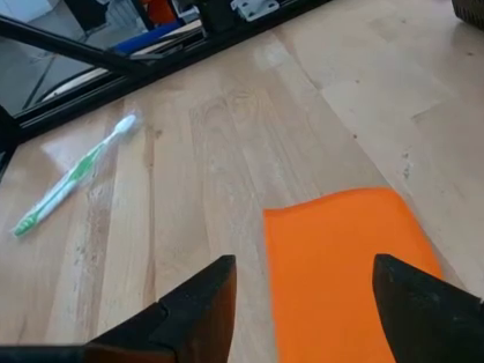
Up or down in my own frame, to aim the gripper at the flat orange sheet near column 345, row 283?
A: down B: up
A: down

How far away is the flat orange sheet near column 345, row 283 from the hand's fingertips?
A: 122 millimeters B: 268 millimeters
A: 122 millimeters

